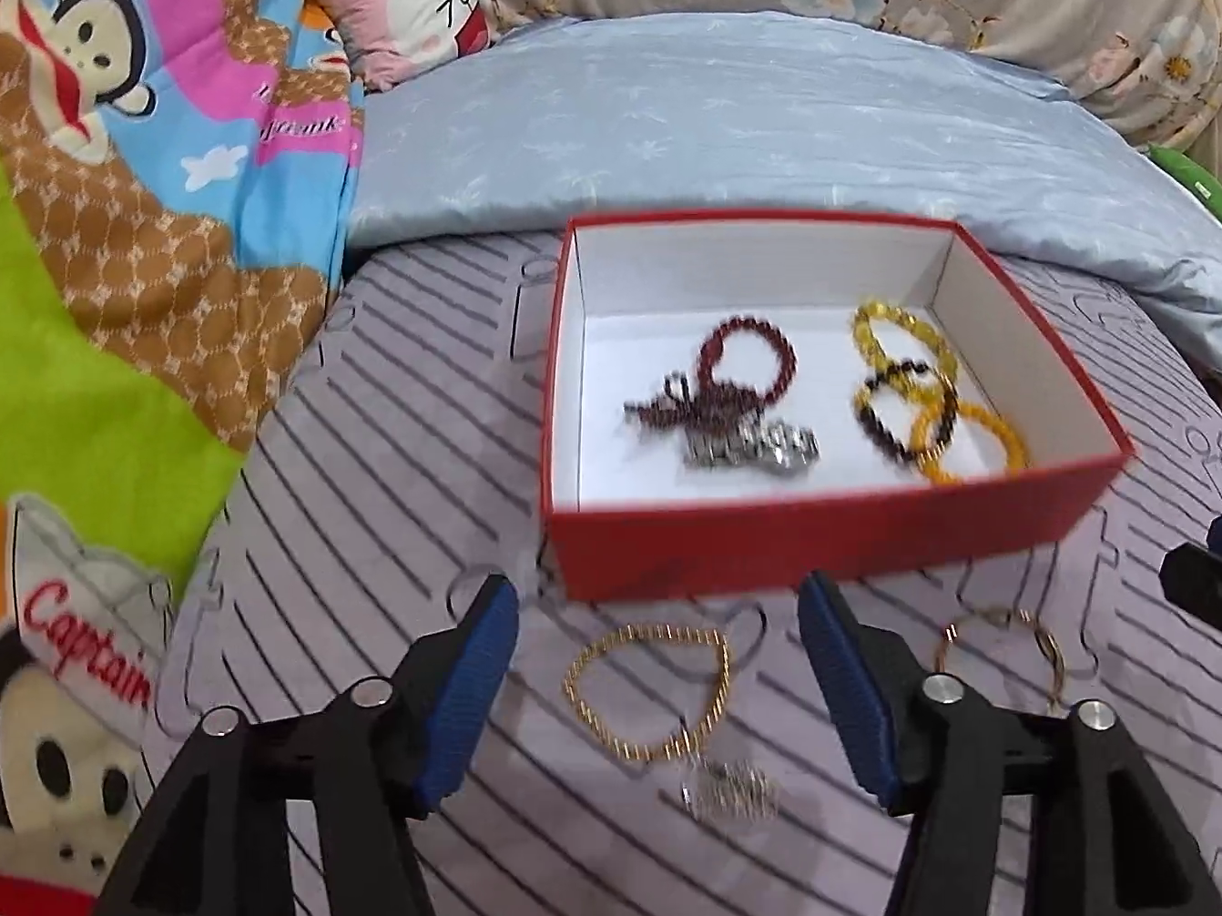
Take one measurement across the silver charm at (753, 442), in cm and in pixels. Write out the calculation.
Actual size ≈ 5.7 cm
Opposite edges: (688, 437), (818, 447)
Size in pixels = √((818 − 688)² + (447 − 437)²) = 130 px
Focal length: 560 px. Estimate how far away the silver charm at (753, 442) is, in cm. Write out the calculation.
Depth = focal length × actual size ÷ size in pixels = 560 × 5.7 ÷ 130 = 24.6 cm
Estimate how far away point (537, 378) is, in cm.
28.4
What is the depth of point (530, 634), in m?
0.194
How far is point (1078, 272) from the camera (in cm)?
37.6
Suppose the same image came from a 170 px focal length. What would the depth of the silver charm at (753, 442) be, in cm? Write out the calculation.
Depth = focal length × actual size ÷ size in pixels = 170 × 5.7 ÷ 130 = 7.5 cm
